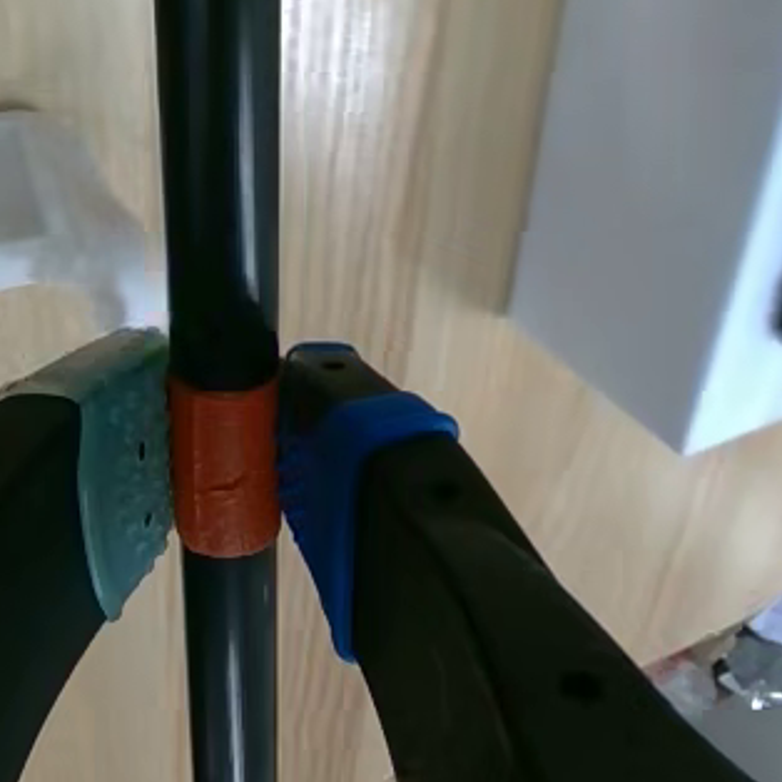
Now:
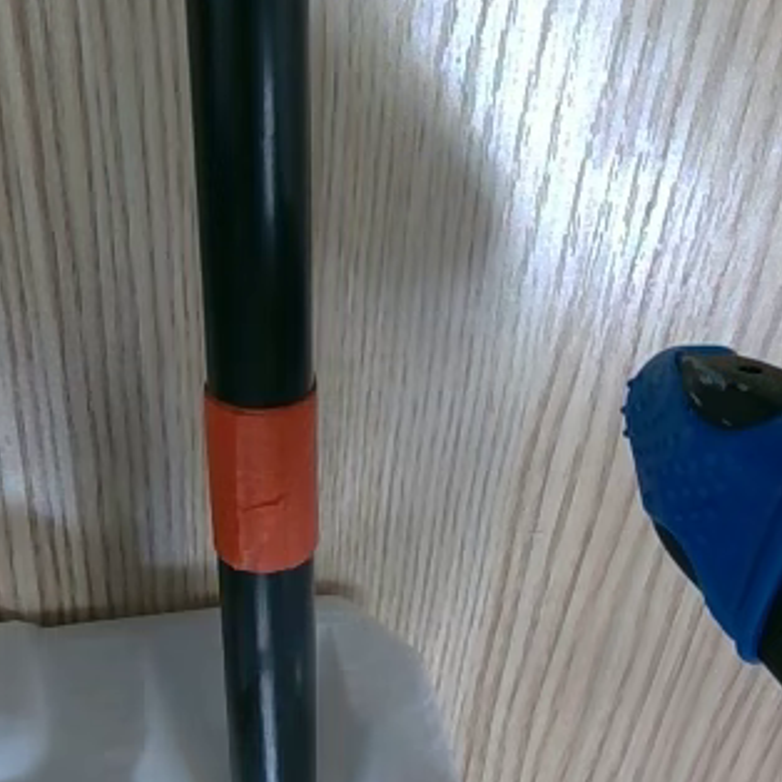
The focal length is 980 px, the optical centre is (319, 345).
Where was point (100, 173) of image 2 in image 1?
out of view
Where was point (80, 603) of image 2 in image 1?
out of view
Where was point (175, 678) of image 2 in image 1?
out of view
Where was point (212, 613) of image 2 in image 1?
out of view
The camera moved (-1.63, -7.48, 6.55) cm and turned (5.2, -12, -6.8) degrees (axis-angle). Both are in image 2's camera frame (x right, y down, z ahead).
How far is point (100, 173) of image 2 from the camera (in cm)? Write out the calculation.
In image 1: out of view, so can't triangulate
Depth by eye ≈ 11.4 cm
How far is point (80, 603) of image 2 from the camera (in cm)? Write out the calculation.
In image 1: out of view, so can't triangulate
Depth by eye ≈ 14.7 cm
